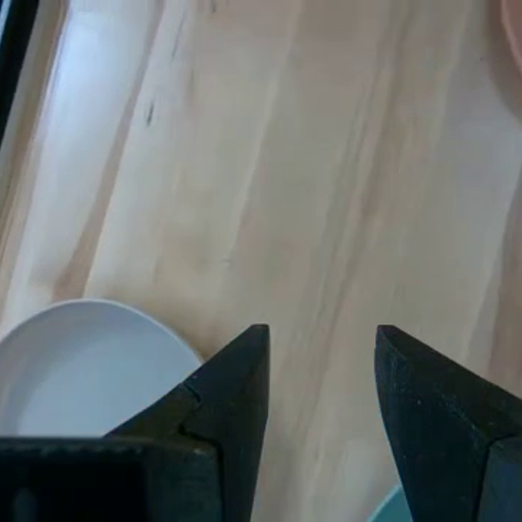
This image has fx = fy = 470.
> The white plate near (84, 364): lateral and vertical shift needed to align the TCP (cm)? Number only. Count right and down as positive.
[-13.5, 10.1]
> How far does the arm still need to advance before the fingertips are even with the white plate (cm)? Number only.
15.4
